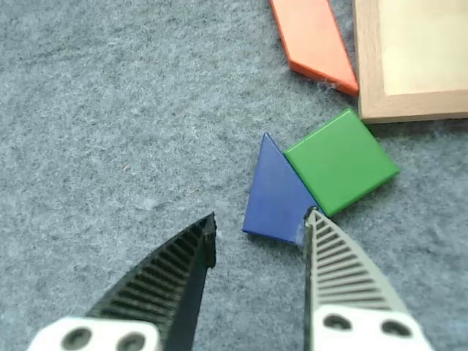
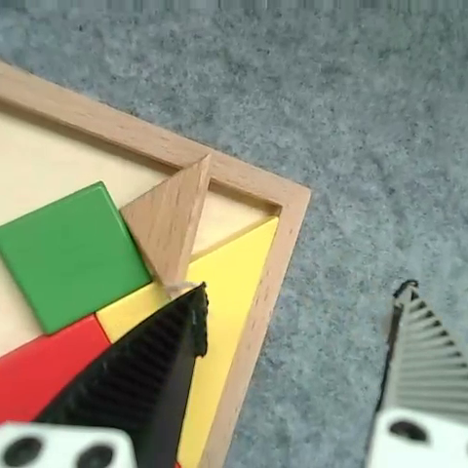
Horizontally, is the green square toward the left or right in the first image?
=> Right.
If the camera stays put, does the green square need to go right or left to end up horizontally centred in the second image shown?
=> Right.
